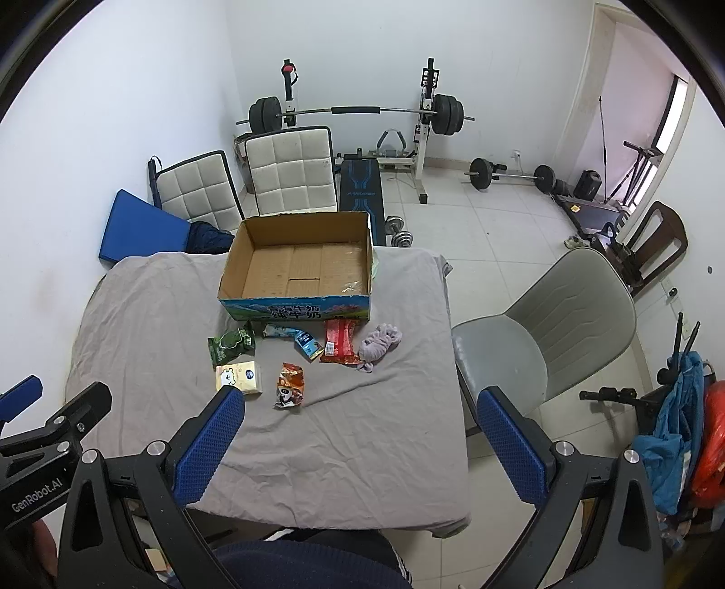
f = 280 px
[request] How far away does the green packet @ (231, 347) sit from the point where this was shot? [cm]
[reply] 58.1 cm.
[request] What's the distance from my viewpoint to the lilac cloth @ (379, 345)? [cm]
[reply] 58.2 cm.
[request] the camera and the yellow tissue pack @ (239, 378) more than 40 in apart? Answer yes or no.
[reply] No.
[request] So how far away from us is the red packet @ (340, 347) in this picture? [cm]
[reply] 58.9 cm.
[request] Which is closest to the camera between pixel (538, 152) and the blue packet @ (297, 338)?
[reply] The blue packet @ (297, 338).
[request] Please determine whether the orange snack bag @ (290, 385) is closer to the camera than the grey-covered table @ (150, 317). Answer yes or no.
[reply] Yes.
